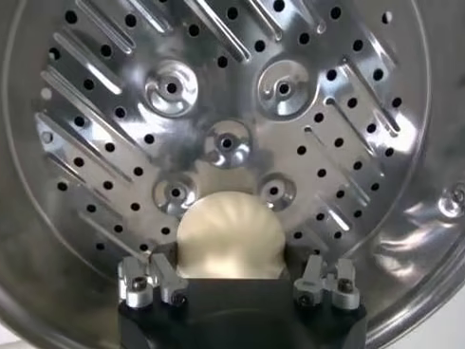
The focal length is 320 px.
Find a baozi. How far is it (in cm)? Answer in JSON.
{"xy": [230, 236], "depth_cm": 23.5}
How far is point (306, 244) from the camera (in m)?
0.248
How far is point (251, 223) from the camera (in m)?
0.238
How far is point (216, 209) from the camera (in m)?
0.240
